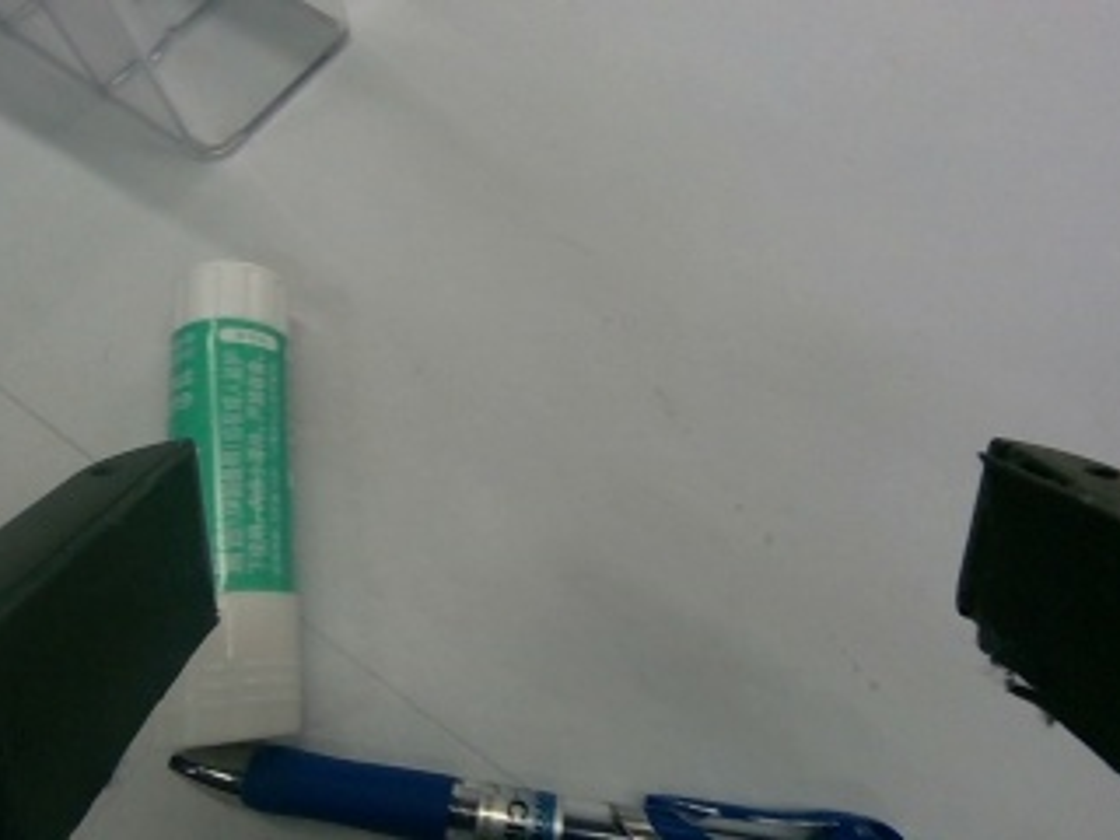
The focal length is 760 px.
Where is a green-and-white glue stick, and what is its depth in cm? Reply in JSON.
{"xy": [239, 691], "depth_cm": 13.7}
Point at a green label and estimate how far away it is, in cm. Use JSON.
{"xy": [229, 379], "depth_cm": 15.2}
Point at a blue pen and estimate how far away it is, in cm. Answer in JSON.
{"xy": [386, 799], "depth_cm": 13.9}
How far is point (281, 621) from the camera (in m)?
0.140
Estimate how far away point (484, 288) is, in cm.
18.7
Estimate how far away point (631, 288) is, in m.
0.188
